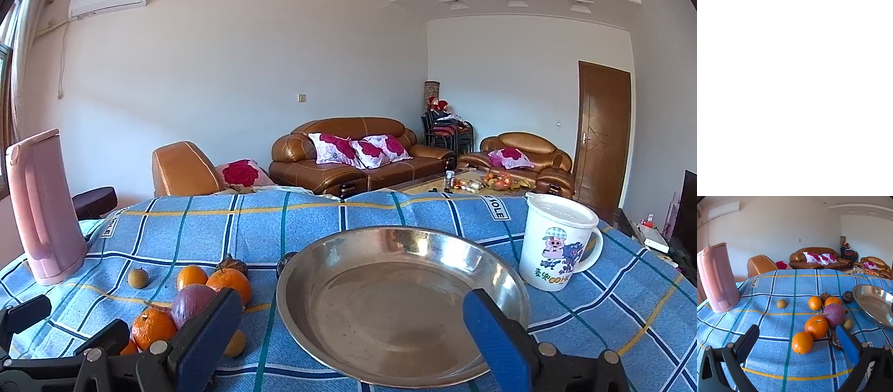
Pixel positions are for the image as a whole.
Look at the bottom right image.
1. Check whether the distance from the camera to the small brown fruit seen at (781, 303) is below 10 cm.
no
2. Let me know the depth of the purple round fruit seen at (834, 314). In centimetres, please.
16.5
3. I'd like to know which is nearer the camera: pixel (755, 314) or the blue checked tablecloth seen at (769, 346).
blue checked tablecloth seen at (769, 346)
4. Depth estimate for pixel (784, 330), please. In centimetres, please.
18.8
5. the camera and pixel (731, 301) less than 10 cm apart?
no
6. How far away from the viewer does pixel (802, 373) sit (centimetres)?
10.4
